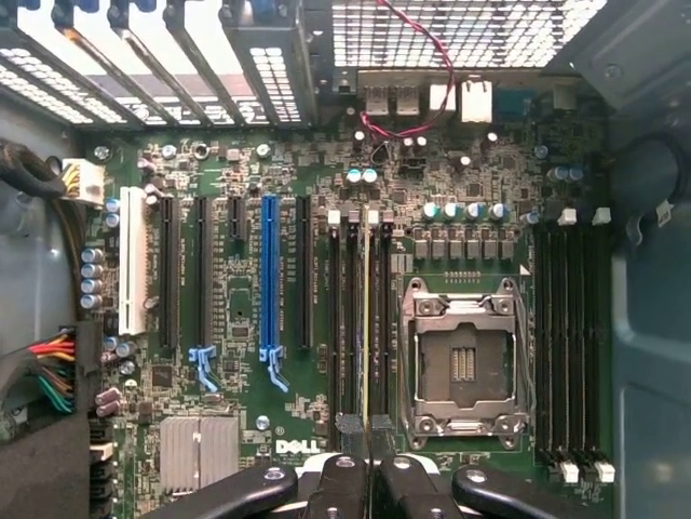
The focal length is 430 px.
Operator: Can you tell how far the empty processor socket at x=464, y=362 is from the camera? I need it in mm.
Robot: 257 millimetres
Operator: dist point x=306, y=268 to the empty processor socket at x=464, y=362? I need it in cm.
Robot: 11.1 centimetres
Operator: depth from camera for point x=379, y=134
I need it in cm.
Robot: 26.1 centimetres
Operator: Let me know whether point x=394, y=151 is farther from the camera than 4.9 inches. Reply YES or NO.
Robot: YES
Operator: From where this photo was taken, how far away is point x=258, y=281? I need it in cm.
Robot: 26.1 centimetres
